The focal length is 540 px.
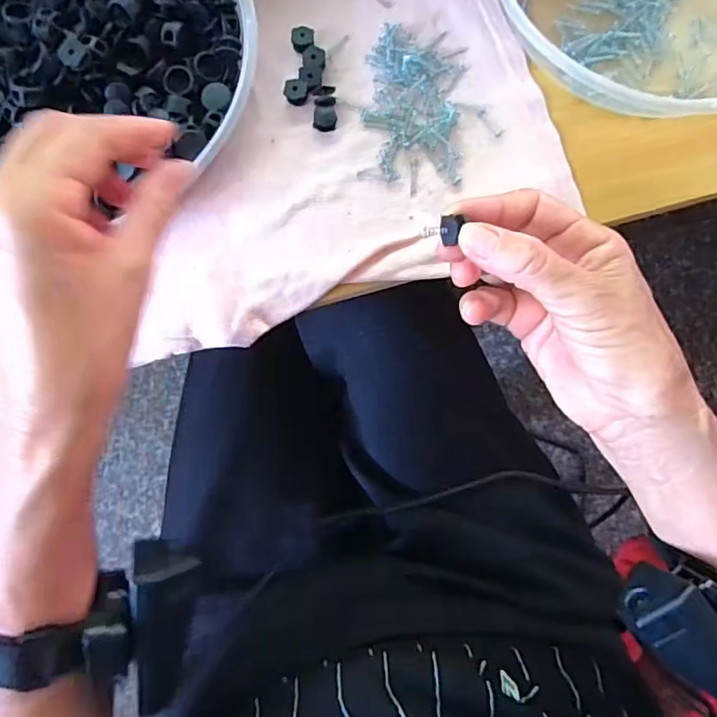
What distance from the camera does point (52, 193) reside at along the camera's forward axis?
18.3cm

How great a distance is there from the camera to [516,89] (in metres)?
0.32

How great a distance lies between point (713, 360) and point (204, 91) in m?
0.85

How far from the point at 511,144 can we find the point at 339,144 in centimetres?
10.1

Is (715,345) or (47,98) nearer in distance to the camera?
(47,98)

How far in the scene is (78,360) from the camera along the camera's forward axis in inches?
7.60

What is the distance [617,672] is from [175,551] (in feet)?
0.85

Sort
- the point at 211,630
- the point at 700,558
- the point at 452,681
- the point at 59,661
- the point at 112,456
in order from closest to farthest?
the point at 59,661 → the point at 700,558 → the point at 452,681 → the point at 211,630 → the point at 112,456

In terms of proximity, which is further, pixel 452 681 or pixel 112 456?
pixel 112 456

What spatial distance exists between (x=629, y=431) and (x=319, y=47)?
267 millimetres

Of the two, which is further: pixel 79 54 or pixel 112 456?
pixel 112 456

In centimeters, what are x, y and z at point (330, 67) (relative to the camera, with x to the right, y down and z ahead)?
(-1.7, -17.7, 31.4)

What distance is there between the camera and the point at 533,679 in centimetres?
30.4

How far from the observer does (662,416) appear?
232 millimetres

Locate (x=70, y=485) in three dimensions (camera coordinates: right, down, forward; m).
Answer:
(-0.111, 0.047, 0.210)

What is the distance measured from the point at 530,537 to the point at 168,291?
0.912 ft

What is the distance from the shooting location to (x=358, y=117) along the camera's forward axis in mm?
310

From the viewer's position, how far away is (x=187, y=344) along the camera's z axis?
29.1 centimetres

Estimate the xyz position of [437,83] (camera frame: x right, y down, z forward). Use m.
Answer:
(0.047, -0.166, 0.313)

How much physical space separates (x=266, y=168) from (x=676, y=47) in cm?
25.9

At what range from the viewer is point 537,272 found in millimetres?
222

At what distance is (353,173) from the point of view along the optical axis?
0.31 meters

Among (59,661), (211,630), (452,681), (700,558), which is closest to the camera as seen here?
(59,661)
